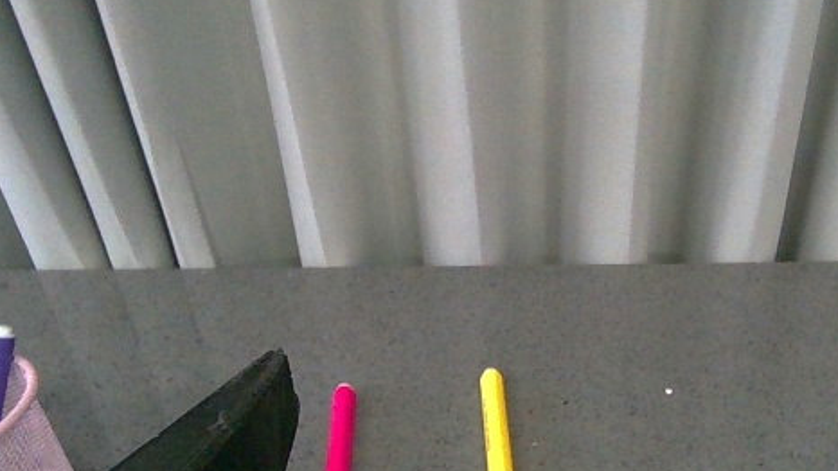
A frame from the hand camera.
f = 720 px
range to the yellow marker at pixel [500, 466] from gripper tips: 0.37 m
